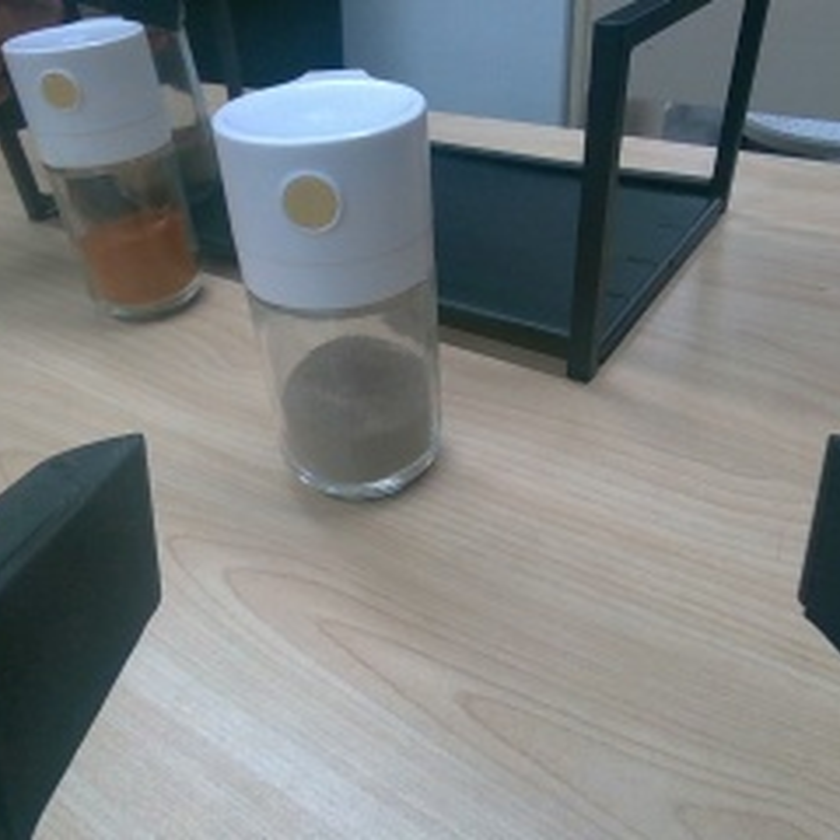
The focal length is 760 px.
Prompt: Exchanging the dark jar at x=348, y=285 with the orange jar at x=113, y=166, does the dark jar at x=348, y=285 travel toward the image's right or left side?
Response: Left

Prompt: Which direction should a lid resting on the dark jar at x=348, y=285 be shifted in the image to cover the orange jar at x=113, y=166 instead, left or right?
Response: Left

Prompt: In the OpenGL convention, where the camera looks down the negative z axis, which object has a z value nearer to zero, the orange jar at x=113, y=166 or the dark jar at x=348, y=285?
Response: The dark jar

